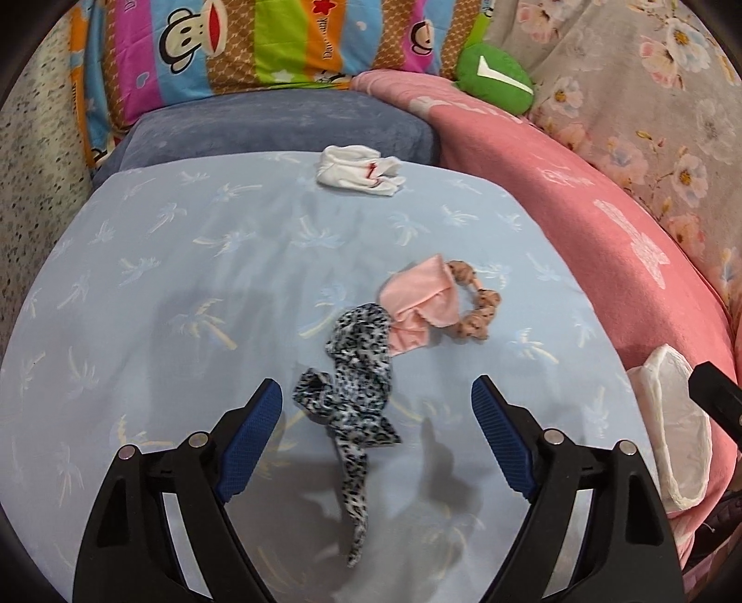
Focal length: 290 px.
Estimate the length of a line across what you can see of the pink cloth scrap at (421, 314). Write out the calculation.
Actual span ~ 5.5 cm
Opposite edges: (409, 268), (429, 340)
Apparent span = sqrt((429 - 409)**2 + (340 - 268)**2) = 75 px
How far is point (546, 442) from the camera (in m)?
0.07
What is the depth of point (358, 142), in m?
0.53
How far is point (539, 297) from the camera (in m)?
0.26
